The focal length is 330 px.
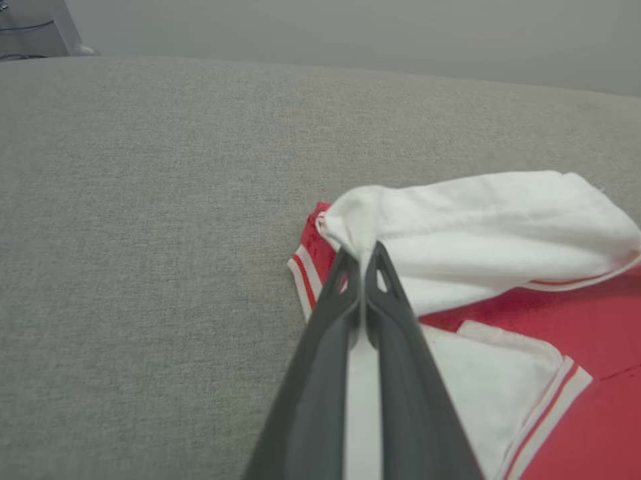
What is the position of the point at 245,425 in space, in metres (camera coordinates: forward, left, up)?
(0.151, 0.034, -0.084)

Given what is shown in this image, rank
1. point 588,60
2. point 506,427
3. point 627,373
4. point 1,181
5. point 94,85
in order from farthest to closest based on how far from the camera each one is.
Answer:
point 588,60
point 94,85
point 1,181
point 627,373
point 506,427

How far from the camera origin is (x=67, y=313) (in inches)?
6.73

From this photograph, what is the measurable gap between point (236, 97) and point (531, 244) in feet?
0.848

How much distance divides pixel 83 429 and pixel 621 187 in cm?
40.7

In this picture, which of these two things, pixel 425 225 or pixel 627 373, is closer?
pixel 425 225

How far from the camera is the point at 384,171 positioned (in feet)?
0.790

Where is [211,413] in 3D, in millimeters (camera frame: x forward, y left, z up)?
(152, 49, -78)

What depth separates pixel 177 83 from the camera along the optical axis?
292 millimetres

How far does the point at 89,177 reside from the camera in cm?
21.8

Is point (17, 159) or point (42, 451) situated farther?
point (17, 159)

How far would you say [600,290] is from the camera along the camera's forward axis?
7.65 inches

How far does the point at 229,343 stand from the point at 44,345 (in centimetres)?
8.6

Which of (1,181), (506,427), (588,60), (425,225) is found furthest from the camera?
(588,60)

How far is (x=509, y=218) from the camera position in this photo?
0.369 ft

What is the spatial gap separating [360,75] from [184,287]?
0.911ft

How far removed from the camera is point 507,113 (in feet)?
1.033

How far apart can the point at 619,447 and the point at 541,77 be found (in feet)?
2.196

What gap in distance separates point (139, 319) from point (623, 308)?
0.286 meters

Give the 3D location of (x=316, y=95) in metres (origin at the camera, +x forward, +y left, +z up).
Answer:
(0.297, 0.004, 0.134)

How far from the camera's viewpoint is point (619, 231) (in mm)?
113

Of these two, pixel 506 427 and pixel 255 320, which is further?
pixel 255 320

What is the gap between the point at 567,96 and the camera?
37.5 centimetres
